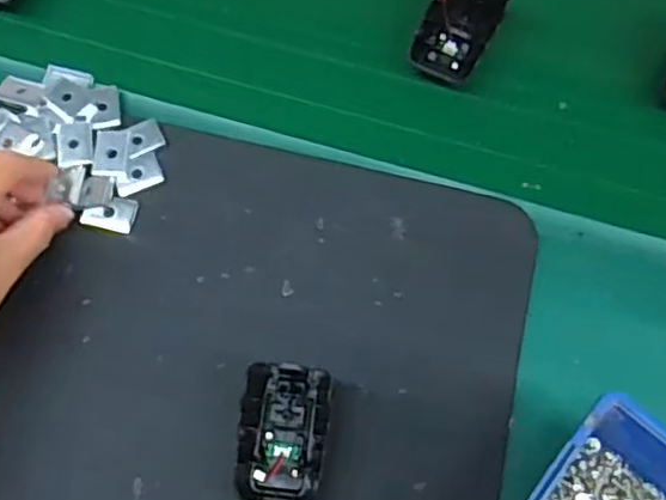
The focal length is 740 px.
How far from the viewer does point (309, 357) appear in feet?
1.330

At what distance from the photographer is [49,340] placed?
0.405 meters

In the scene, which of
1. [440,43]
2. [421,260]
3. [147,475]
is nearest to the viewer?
[147,475]

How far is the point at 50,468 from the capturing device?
385mm

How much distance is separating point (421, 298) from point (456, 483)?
10.0 cm

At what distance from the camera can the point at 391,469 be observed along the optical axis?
0.387 meters

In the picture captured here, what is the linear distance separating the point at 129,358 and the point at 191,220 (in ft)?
0.276

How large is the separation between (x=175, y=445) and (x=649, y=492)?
244mm

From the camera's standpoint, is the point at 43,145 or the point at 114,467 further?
the point at 43,145

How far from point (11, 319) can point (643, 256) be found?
358 millimetres

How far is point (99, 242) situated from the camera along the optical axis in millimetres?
421

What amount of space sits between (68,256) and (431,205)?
0.681ft

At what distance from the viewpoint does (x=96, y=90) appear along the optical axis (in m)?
0.448

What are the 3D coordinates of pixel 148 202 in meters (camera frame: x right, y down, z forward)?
(-0.106, -0.027, 0.429)

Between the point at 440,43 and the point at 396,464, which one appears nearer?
the point at 396,464

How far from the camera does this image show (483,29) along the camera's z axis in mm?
462

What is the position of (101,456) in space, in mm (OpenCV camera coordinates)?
(-120, 107, 388)

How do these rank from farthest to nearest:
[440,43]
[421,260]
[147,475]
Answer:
[440,43] → [421,260] → [147,475]

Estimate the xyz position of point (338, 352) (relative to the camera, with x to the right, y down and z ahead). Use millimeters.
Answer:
(3, 56, 406)

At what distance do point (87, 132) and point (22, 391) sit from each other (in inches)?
5.92

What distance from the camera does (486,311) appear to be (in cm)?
41.3

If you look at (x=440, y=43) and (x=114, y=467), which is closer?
(x=114, y=467)

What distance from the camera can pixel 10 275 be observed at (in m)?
0.365
